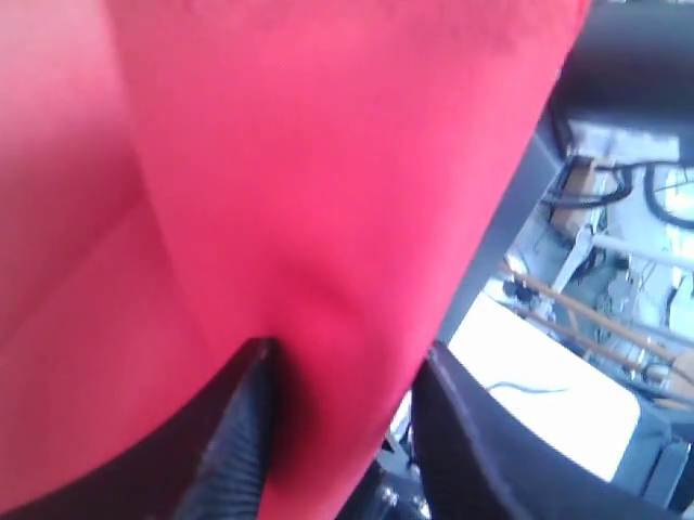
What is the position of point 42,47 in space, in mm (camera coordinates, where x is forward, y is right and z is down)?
(129, -72, -45)

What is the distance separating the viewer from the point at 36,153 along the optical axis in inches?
5.18

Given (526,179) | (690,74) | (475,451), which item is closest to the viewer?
(475,451)

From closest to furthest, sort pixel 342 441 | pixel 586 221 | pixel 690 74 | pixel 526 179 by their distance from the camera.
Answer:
pixel 342 441 → pixel 690 74 → pixel 526 179 → pixel 586 221

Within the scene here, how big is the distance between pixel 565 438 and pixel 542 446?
47.8 cm

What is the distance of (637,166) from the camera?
1.104ft

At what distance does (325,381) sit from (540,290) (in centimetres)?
222.7

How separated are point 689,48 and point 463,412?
26.8 centimetres

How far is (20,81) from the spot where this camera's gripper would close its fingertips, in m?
0.105

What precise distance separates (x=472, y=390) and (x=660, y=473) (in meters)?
0.534

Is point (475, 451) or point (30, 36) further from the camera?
point (30, 36)

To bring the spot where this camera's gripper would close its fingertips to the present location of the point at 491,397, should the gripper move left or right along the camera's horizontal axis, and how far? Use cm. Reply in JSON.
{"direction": "right", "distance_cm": 2.3}

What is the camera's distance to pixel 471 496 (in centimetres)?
7.7

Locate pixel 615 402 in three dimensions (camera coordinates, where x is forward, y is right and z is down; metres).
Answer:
(0.502, 0.252, 0.155)

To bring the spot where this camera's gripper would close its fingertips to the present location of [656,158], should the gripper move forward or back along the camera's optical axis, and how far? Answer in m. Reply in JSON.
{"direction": "forward", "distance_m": 0.200}

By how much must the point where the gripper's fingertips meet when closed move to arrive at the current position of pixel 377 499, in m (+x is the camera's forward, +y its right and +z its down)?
(0.167, 0.016, 0.109)

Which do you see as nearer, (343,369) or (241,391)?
(241,391)

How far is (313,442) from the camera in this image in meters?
0.114

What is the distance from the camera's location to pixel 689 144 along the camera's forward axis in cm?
29.3

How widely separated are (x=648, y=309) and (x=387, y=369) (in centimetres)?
394.0

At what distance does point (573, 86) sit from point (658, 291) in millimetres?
3793

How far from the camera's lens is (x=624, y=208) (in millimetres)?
2420

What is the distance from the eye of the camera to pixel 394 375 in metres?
0.112

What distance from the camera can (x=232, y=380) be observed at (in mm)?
94

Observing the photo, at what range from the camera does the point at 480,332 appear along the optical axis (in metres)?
0.528

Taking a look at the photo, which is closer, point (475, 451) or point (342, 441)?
point (475, 451)

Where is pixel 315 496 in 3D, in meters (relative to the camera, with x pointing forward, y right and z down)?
(0.115, -0.006, 0.056)
